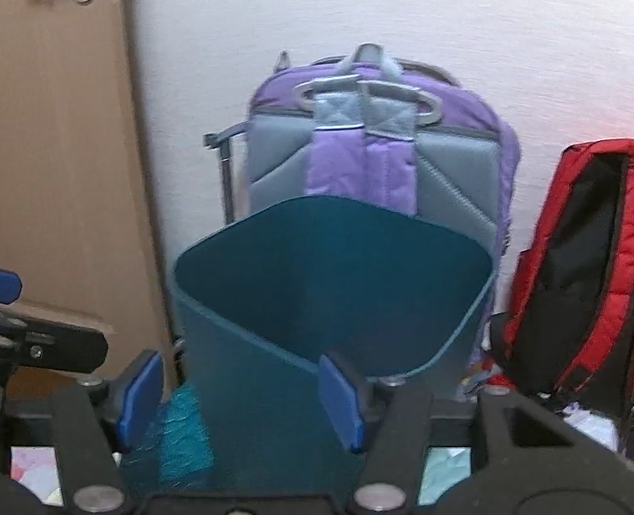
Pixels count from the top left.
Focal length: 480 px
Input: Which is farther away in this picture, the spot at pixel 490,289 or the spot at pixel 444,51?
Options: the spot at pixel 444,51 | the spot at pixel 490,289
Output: the spot at pixel 444,51
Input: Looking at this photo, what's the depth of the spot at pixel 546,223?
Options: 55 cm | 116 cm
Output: 55 cm
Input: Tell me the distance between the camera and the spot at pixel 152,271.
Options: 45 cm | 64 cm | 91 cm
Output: 91 cm
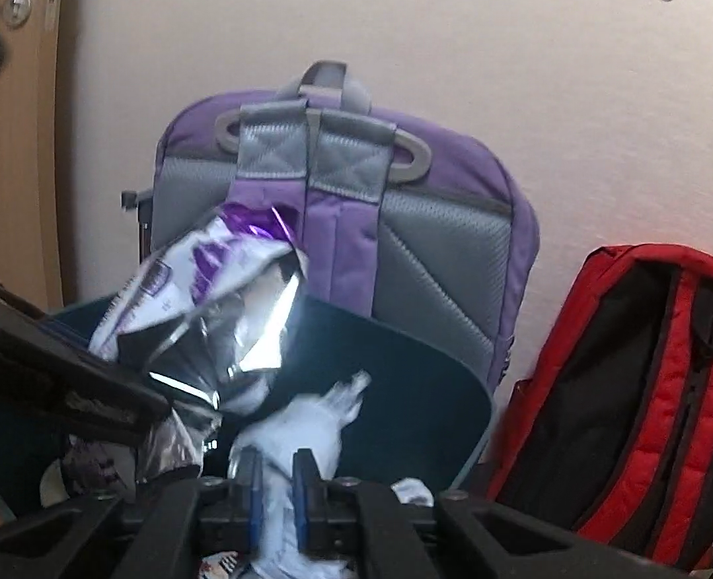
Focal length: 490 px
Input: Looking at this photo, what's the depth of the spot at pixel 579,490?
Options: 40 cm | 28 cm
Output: 40 cm
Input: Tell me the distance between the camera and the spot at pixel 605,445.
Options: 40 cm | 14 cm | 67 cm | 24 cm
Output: 40 cm
